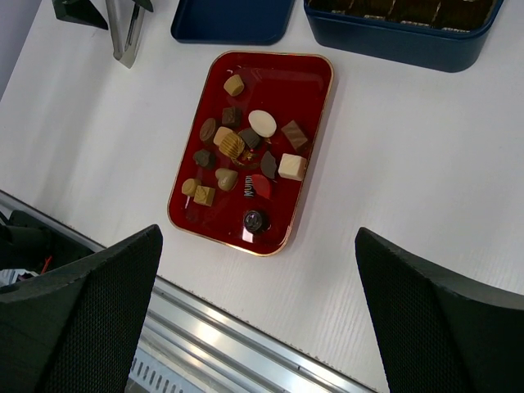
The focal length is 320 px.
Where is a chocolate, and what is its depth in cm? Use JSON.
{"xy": [291, 130], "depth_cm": 36.4}
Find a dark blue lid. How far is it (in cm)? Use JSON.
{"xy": [242, 22], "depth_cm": 44.0}
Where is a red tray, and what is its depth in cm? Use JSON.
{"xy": [288, 86], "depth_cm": 39.5}
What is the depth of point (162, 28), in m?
0.498
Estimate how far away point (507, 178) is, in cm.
29.5
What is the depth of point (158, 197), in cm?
44.0
